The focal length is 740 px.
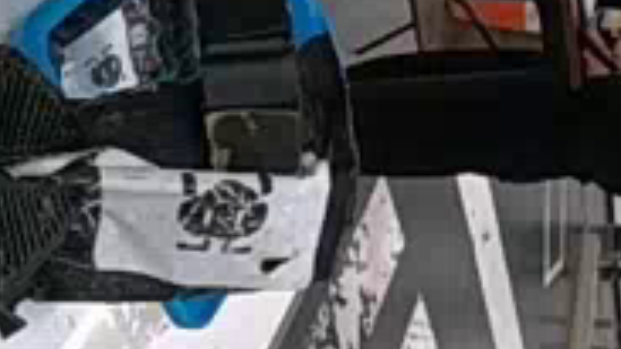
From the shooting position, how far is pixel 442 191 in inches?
146.98

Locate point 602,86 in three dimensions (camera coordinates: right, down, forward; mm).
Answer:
(534, -162, 1348)

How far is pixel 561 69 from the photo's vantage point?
1317 mm

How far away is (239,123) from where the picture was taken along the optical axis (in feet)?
0.932

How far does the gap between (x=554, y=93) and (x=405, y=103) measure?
0.979 feet

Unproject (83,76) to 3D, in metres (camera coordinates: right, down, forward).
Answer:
(-0.140, -0.061, 0.453)

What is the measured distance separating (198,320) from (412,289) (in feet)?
9.570

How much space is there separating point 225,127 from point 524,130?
123.6 centimetres

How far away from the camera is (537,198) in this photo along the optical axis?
19.683 feet

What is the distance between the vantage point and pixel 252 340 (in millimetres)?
673

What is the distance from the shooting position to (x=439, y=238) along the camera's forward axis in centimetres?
367.8

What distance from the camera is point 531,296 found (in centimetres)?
563.8

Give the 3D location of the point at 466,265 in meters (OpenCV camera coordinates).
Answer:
(0.859, 0.505, 4.078)

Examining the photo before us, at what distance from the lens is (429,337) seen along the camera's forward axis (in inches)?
137.91

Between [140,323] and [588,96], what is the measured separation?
107.0 cm

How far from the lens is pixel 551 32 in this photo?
1288 millimetres
